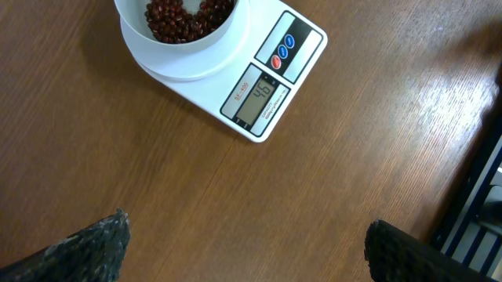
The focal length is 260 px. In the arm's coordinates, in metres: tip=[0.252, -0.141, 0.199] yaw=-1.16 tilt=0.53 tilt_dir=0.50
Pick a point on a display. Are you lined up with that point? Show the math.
Display: pixel (263, 89)
Where the gripper would land: (259, 182)
Error right in the picture ≈ 0.005 m
Error up in the picture ≈ 0.107 m
Picture right, in the arm's axes = (cos(yaw), sin(yaw)) = (cos(-1.16), sin(-1.16)) = (0.399, -0.917)
Picture up, in the arm's axes = (-sin(yaw), cos(yaw)) = (0.917, 0.399)
Move = error right × picture right + error up × picture up = 0.005 × (0.399, -0.917) + 0.107 × (0.917, 0.399) = (0.100, 0.038) m
New position = tip + move = (0.252, -0.141) + (0.100, 0.038) = (0.352, -0.103) m
Length of the move = √(0.100² + 0.038²) = 0.107 m
Lined up (within 0.02 m)? 0.107 ≥ 0.02, so no
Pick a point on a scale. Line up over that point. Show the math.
Scale: pixel (239, 77)
Where the gripper would land: (259, 182)
Error right in the picture ≈ -0.023 m
Error up in the picture ≈ 0.119 m
Picture right, in the arm's axes = (cos(yaw), sin(yaw)) = (cos(-1.16), sin(-1.16)) = (0.399, -0.917)
Picture up, in the arm's axes = (-sin(yaw), cos(yaw)) = (0.917, 0.399)
Move = error right × picture right + error up × picture up = -0.023 × (0.399, -0.917) + 0.119 × (0.917, 0.399) = (0.100, 0.069) m
New position = tip + move = (0.252, -0.141) + (0.100, 0.069) = (0.352, -0.072) m
Length of the move = √(0.100² + 0.069²) = 0.121 m
Lined up to begin with (within 0.02 m)? 0.121 ≥ 0.02, so no
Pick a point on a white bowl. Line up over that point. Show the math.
White bowl: pixel (136, 11)
Where the gripper would land: (259, 182)
Error right in the picture ≈ -0.126 m
Error up in the picture ≈ 0.178 m
Picture right, in the arm's axes = (cos(yaw), sin(yaw)) = (cos(-1.16), sin(-1.16)) = (0.399, -0.917)
Picture up, in the arm's axes = (-sin(yaw), cos(yaw)) = (0.917, 0.399)
Move = error right × picture right + error up × picture up = -0.126 × (0.399, -0.917) + 0.178 × (0.917, 0.399) = (0.113, 0.187) m
New position = tip + move = (0.252, -0.141) + (0.113, 0.187) = (0.365, 0.046) m
Length of the move = √(0.113² + 0.187²) = 0.218 m
Lined up to begin with (within 0.02 m)? 0.218 ≥ 0.02, so no
